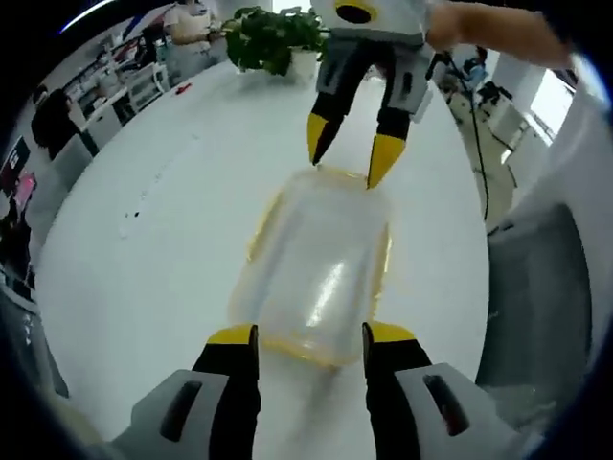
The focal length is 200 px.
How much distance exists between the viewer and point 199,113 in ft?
1.384

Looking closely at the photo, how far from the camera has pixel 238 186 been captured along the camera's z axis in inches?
11.33

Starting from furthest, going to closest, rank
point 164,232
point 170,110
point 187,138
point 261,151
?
point 170,110, point 187,138, point 261,151, point 164,232

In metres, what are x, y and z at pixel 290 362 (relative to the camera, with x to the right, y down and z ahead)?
(-0.022, 0.135, 0.178)

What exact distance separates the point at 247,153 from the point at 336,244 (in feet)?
0.730

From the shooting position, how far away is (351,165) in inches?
12.38

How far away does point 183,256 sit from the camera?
0.755 feet

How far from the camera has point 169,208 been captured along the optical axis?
267 millimetres

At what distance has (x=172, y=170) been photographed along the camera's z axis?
311 millimetres

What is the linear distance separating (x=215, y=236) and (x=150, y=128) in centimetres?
51.4

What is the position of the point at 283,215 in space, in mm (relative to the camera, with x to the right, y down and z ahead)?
(-37, -21, 264)

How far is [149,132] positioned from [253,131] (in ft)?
1.227

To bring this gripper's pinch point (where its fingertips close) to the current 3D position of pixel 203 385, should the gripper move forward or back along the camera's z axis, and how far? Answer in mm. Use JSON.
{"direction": "back", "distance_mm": 80}

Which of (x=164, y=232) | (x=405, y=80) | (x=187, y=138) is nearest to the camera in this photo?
(x=405, y=80)

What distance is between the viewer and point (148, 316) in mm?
185

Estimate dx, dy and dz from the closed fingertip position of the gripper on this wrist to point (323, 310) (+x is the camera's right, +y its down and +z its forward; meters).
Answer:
(0.015, 0.035, 0.082)

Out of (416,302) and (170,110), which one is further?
(170,110)

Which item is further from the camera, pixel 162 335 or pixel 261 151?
pixel 261 151

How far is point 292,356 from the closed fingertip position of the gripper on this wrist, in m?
0.098

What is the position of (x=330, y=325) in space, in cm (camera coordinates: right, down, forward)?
(2.0, 9.9, 19.9)

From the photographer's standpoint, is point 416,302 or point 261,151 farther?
point 261,151

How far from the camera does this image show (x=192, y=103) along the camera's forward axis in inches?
18.52

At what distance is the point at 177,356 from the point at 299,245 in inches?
8.22

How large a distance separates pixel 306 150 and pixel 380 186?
137 mm

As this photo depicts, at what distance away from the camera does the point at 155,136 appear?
38.6 cm

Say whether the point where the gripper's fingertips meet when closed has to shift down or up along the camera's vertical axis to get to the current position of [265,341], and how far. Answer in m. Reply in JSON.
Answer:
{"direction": "down", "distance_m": 0.065}

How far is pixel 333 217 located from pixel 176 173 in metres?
0.294
